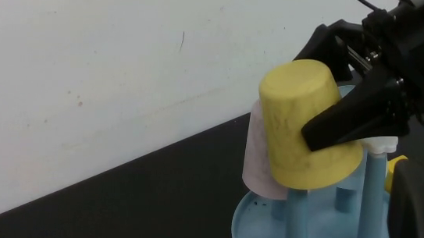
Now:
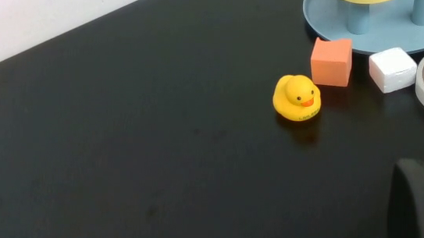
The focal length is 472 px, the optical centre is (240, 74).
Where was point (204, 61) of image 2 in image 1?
out of view
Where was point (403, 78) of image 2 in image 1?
out of view
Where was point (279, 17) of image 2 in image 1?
[203, 237]
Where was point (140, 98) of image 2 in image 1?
out of view
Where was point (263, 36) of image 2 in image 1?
out of view
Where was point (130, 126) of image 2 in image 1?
out of view
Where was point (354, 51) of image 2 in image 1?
out of view
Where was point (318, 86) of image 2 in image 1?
out of view
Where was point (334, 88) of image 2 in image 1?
out of view
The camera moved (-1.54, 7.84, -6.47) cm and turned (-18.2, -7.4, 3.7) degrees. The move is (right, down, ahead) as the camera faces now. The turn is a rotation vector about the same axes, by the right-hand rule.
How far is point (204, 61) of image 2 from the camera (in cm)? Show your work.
Same point in image 1: out of view, so can't triangulate
Depth ~ 54.7 cm
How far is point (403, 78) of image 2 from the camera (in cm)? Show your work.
Same point in image 1: out of view, so can't triangulate
Depth ~ 46.4 cm
